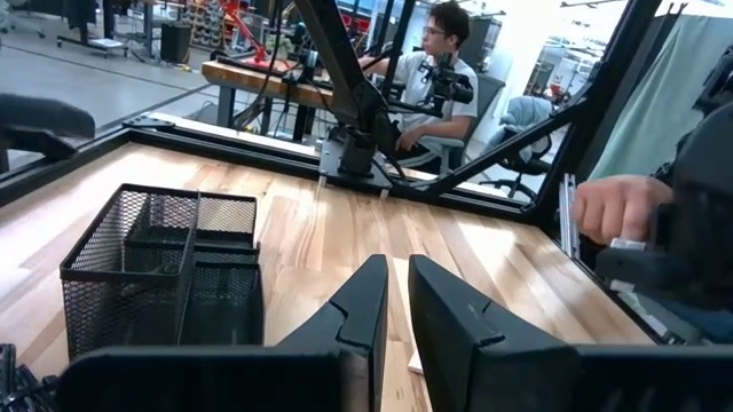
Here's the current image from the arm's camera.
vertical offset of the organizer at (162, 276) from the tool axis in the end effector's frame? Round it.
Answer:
Move 2in down.
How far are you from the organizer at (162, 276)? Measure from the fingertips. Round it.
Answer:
Something like 6in.
